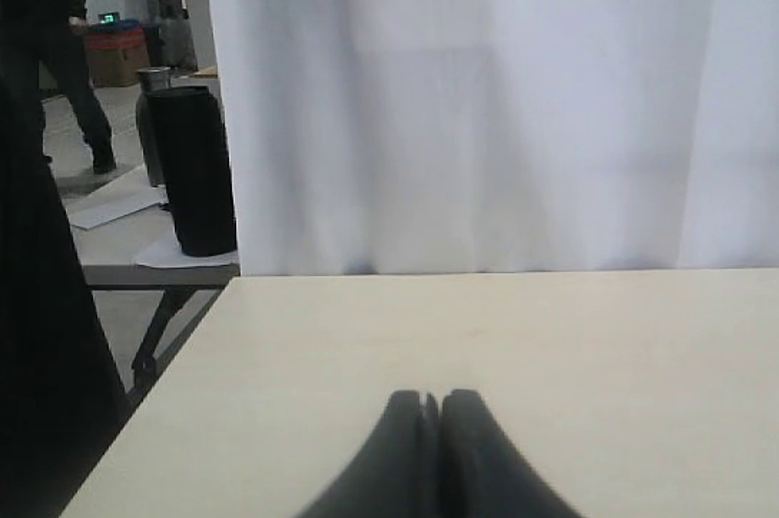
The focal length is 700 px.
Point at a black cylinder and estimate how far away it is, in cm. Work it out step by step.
Pixel: (191, 138)
Edge pixels: (180, 87), (215, 254)
Size in the image = √((215 − 180)² + (254 − 87)²) = 171 px
Physical size ≈ 16.6 cm
Distance = focal length × physical size ÷ size in the image = 700 × 16.6 ÷ 171 = 68.0 cm
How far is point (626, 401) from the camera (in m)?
0.490
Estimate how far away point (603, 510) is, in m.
0.399
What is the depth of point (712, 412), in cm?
47.6
